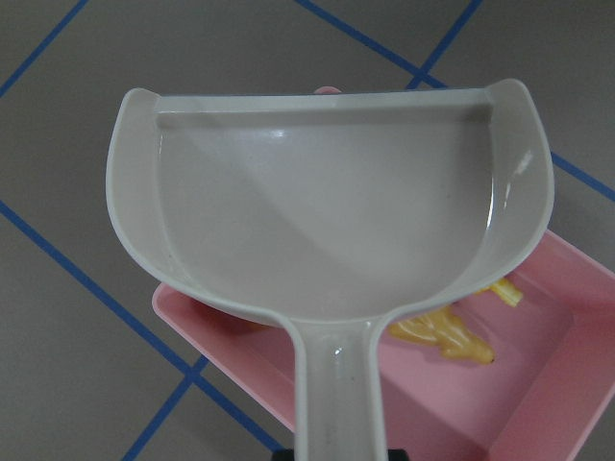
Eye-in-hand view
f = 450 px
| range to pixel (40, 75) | 21.0 in |
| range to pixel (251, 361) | 16.8 in |
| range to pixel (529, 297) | 17.2 in |
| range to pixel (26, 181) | 20.0 in |
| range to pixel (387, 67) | 19.9 in |
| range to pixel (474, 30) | 19.9 in |
